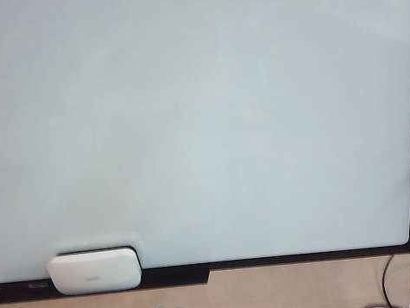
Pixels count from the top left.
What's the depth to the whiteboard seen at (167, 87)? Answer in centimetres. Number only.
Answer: 45.4
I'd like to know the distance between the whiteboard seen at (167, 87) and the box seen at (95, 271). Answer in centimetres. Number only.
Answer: 28.0
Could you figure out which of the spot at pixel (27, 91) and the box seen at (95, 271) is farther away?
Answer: box seen at (95, 271)
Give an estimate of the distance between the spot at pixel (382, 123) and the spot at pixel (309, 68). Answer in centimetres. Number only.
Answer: 11.0
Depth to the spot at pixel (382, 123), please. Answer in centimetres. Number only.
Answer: 45.4
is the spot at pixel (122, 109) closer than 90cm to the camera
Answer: yes
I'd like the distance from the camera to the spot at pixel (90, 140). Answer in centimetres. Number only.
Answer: 49.1
